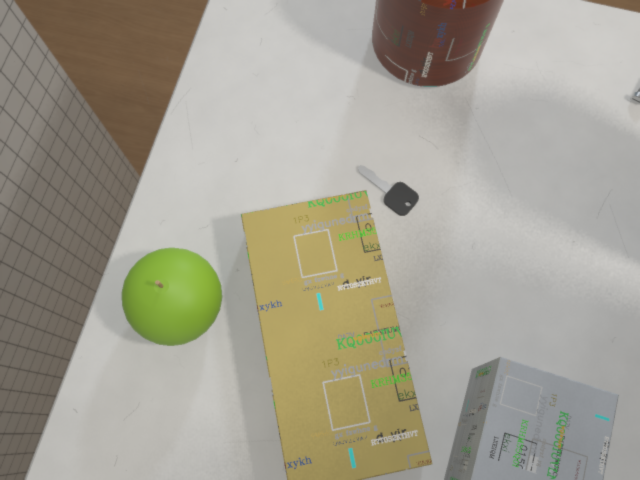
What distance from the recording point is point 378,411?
0.374m

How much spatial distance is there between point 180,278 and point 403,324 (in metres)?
0.154

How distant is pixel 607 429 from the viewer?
1.103 feet

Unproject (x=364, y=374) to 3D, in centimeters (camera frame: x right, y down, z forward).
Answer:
(2.7, 8.2, 38.0)

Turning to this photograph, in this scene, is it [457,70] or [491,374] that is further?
[457,70]

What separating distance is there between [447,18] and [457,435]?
0.266 m

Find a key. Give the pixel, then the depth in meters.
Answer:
[393, 193], 0.451 meters

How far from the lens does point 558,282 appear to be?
1.424 feet

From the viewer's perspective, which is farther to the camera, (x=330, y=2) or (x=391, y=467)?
(x=330, y=2)

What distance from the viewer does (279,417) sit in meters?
0.373

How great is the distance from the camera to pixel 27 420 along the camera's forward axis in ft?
3.511

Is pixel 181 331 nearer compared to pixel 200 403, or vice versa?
pixel 181 331

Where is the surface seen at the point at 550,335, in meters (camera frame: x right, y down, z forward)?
(0.157, 0.065, 0.423)

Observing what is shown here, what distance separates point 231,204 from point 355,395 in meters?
0.166

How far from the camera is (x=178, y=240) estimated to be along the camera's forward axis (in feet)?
1.458

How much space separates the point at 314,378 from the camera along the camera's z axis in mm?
380

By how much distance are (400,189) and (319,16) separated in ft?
0.532

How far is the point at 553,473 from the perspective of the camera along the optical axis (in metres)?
0.330
